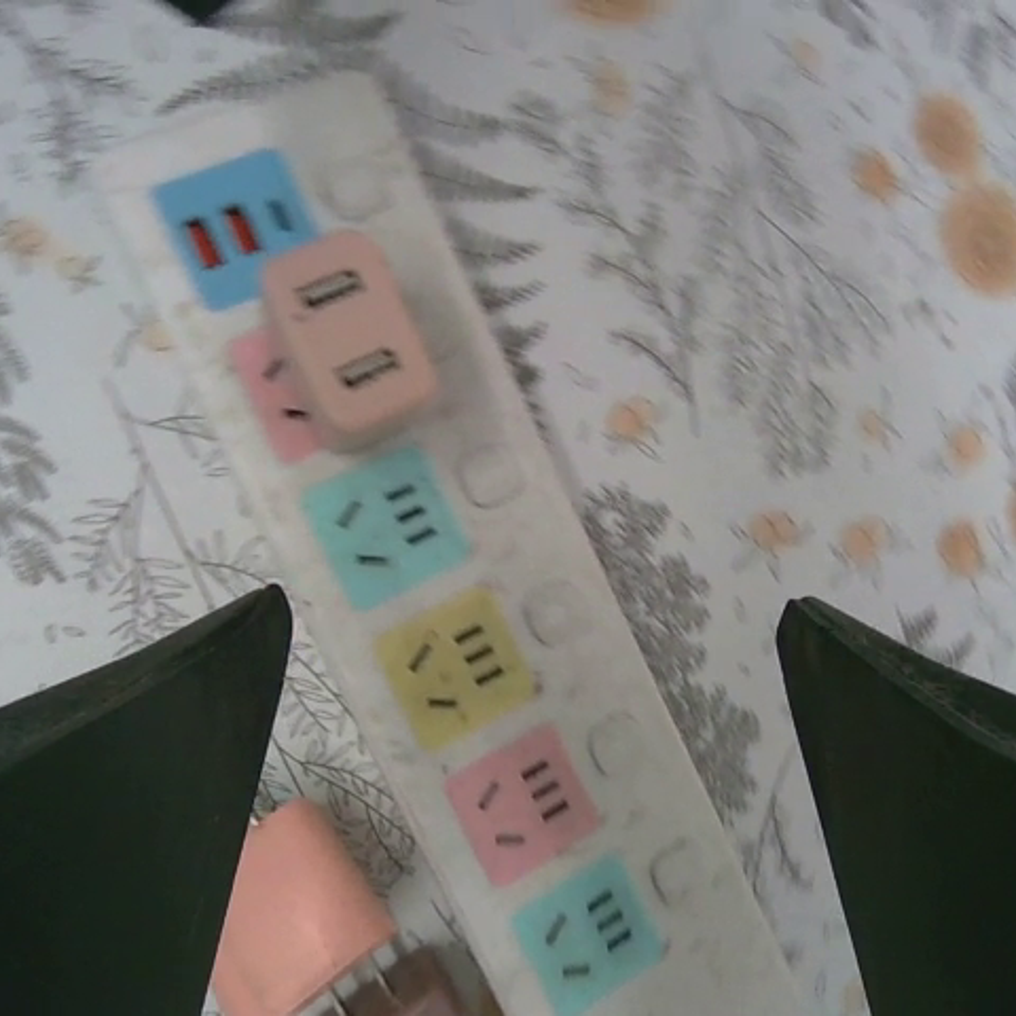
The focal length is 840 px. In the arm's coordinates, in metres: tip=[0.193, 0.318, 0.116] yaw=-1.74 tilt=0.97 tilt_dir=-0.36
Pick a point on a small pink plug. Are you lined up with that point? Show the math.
Small pink plug: pixel (305, 915)
Going straight down, the gripper lands at: (459, 597)
Gap right in the picture ≈ -0.037 m
Gap up in the picture ≈ -0.077 m
Picture right, in the arm's axes = (cos(yaw), sin(yaw)) = (cos(-1.74), sin(-1.74)) = (-0.168, -0.986)
Picture up, in the arm's axes = (-sin(yaw), cos(yaw)) = (0.986, -0.168)
Move = gap right × picture right + gap up × picture up = -0.037 × (-0.168, -0.986) + (-0.077) × (0.986, -0.168) = (-0.070, 0.049) m
Target = tip + move = (0.193, 0.318) + (-0.070, 0.049) = (0.123, 0.367) m
Length of the move = √((-0.070)² + 0.049²) = 0.085 m
Lined up (within 0.02 m)? 0.085 ≥ 0.02, so no
